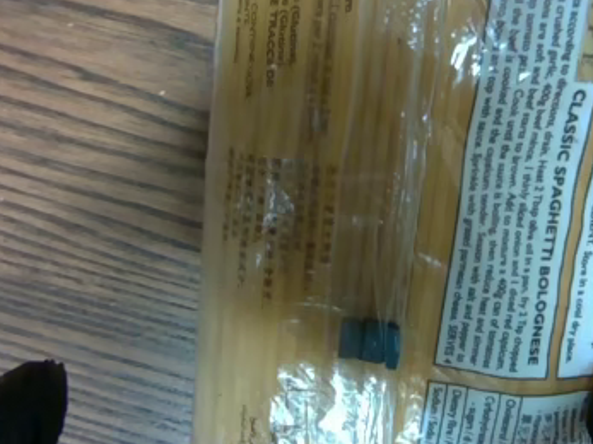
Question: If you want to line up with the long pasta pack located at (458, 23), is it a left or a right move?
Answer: right

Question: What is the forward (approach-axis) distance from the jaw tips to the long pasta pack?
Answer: 1.1 cm

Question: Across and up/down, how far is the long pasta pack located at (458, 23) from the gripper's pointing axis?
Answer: right: 1.9 cm, up: 6.0 cm

